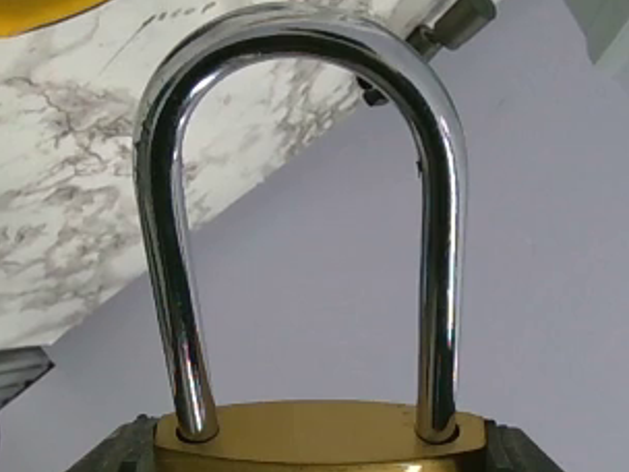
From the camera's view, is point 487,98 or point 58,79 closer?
point 58,79

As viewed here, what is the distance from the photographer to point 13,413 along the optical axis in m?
0.774

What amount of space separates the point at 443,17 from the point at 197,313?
52.7cm

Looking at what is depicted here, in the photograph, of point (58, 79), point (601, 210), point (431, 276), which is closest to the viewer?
point (431, 276)

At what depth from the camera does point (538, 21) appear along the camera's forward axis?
76.2 cm

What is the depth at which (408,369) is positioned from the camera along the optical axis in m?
0.743

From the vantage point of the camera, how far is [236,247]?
76.3 centimetres

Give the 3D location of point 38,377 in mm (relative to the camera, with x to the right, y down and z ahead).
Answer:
(-261, 135, 771)

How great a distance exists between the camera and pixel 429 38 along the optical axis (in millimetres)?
631

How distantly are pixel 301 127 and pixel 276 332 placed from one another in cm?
19.7

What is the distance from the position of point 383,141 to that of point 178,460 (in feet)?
2.131

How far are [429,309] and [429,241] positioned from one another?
11 mm

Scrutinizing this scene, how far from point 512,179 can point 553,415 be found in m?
0.222

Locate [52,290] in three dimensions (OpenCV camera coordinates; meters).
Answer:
(-0.188, 0.041, 0.596)

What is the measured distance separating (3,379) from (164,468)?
626 mm

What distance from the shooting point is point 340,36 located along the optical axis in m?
0.107

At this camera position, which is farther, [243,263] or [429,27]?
[243,263]

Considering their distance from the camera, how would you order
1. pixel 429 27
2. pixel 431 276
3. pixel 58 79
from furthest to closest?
pixel 429 27 > pixel 58 79 > pixel 431 276

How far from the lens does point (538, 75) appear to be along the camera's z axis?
75.8cm

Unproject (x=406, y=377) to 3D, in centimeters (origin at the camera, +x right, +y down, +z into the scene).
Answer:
(8.6, 13.2, 74.2)

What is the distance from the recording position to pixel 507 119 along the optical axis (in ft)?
2.482

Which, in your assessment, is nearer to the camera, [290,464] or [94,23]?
[290,464]

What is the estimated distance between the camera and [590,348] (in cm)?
73.2
